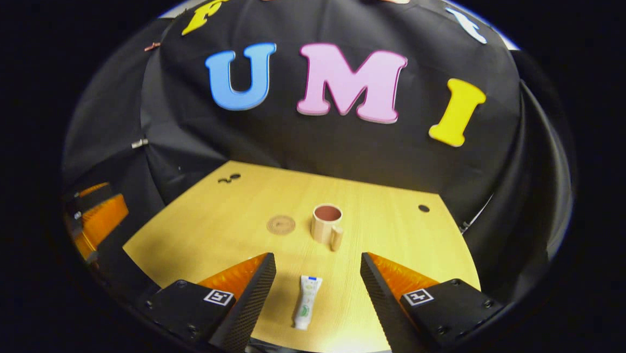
the round brown cork coaster seen at (281, 224) depth estimate: 52.0 centimetres.
pixel (432, 289) z-depth: 6.0 centimetres.
deeper object, pixel (328, 246) vs pixel (437, 168): Pixel (437, 168).
pixel (297, 96) camera distance: 55.4 centimetres.
